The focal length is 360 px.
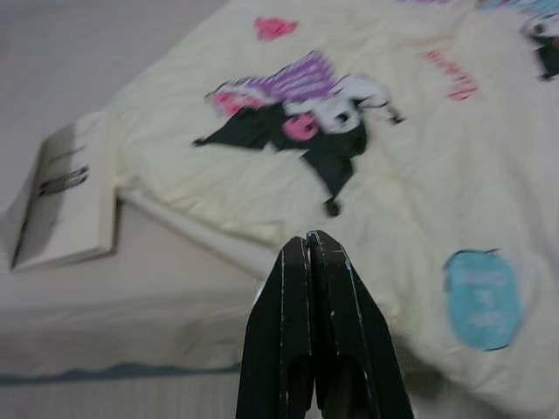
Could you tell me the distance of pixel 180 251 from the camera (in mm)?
424

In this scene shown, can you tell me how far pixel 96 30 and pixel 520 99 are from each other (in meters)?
0.869

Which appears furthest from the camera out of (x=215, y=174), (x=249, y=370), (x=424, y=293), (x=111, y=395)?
(x=111, y=395)

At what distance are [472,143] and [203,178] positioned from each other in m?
0.315

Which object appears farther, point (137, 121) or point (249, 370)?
point (137, 121)

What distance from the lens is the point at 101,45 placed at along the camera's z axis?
79.2 cm

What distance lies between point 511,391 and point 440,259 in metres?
0.132

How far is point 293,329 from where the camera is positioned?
2.77 inches

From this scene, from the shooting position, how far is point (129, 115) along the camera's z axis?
0.473m

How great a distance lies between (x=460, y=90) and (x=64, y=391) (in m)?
1.013

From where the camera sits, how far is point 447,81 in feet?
1.594

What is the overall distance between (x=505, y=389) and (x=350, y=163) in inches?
10.36

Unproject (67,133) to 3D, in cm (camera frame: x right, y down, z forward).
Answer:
(-29.3, -10.5, 48.7)

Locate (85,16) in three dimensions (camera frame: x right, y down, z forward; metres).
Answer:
(-0.483, -0.473, 0.871)

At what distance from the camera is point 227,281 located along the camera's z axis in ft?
1.311

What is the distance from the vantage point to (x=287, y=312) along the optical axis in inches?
2.91

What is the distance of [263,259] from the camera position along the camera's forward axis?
378 millimetres

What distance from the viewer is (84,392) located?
0.834m

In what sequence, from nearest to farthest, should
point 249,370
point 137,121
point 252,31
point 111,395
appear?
point 249,370
point 137,121
point 252,31
point 111,395

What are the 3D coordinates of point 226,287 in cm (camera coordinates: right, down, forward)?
(-6.3, 8.5, 39.8)

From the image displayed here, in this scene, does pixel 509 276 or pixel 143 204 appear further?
pixel 143 204

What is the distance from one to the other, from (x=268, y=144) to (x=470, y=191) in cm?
22.9

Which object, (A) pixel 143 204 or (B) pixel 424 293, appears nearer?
(B) pixel 424 293
